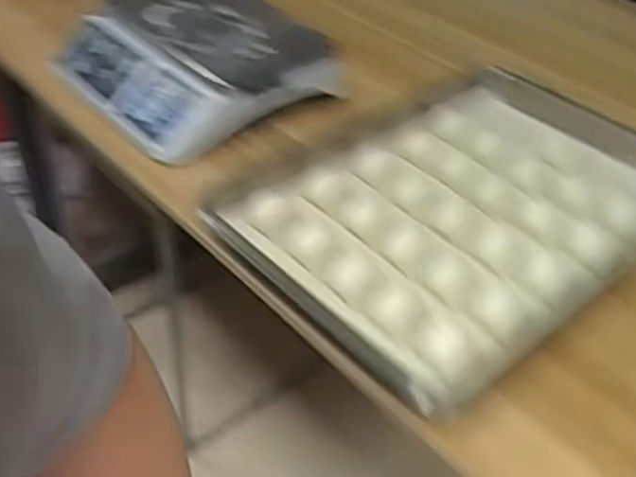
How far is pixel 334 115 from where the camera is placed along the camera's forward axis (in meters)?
1.064

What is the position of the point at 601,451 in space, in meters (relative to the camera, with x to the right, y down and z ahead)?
(0.263, 0.198, 0.643)

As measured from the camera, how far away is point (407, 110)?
102.9 centimetres

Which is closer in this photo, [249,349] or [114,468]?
[114,468]

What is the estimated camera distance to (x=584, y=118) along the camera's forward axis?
1025 millimetres

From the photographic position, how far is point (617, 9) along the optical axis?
4.931 ft

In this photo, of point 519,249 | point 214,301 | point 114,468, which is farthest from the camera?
point 214,301

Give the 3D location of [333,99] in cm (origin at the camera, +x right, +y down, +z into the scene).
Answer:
(2.4, -21.2, 106.6)

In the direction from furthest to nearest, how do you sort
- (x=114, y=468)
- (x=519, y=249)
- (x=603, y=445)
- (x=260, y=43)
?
(x=260, y=43)
(x=519, y=249)
(x=603, y=445)
(x=114, y=468)

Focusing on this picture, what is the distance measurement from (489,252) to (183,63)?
514mm

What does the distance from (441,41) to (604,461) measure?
1113 millimetres

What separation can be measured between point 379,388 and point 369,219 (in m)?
0.240

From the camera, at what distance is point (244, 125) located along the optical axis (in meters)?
1.012

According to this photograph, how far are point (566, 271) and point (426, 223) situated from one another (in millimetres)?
177

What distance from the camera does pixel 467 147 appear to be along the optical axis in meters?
1.021

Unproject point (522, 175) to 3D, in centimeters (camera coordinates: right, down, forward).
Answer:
(27.1, -8.3, 91.8)

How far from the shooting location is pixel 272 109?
3.353ft

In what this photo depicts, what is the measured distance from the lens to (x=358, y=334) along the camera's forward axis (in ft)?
2.210

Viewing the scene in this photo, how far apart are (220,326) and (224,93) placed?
3.021 feet

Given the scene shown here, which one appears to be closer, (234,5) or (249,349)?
(234,5)

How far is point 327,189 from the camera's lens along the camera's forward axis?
0.873 meters

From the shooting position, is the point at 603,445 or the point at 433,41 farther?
the point at 433,41

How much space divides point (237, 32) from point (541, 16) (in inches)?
28.65
